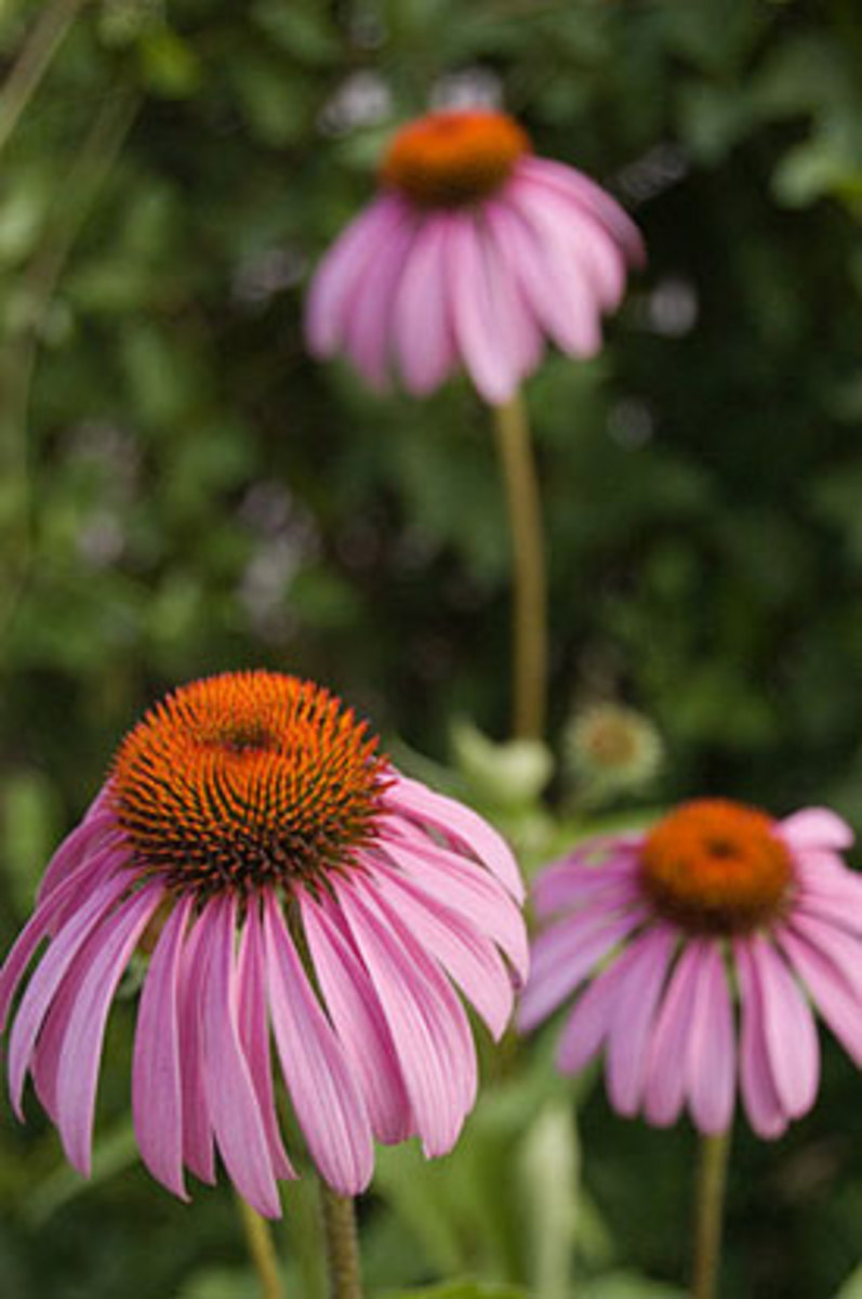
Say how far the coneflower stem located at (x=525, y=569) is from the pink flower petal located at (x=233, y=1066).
26.9 cm.

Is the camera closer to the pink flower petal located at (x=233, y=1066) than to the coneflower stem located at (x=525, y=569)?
Yes.

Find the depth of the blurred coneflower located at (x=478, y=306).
52.5 cm.

